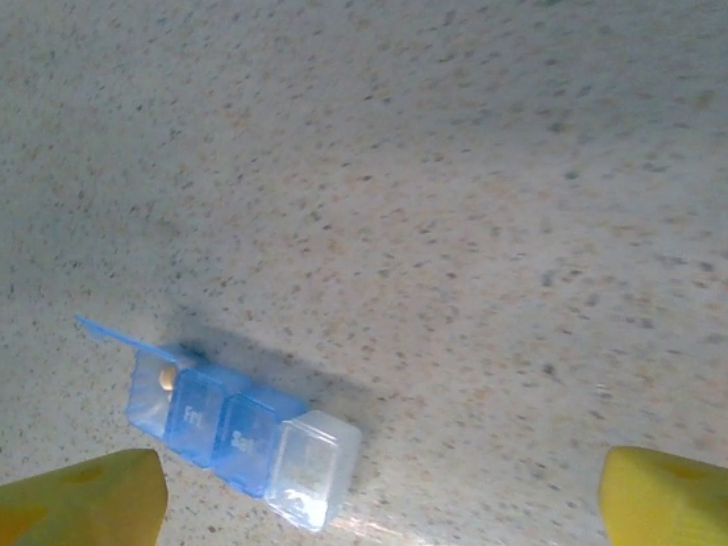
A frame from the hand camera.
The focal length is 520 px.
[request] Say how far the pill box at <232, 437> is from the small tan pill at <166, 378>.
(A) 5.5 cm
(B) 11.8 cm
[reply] A
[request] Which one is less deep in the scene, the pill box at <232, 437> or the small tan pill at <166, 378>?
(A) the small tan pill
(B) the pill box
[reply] B
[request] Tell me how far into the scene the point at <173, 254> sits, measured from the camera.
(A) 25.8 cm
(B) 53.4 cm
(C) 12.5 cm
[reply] A
